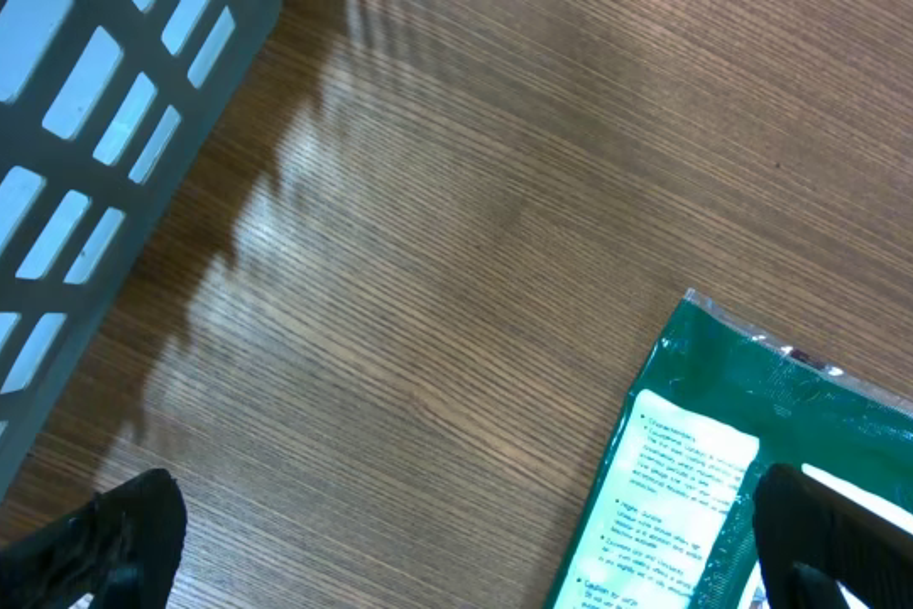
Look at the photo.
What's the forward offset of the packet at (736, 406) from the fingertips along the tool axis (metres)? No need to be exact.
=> 0.12
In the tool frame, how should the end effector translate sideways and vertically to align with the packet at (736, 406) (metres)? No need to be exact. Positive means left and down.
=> -0.11, 0.07
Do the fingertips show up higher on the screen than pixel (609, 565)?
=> yes
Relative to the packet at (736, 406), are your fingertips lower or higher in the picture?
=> lower
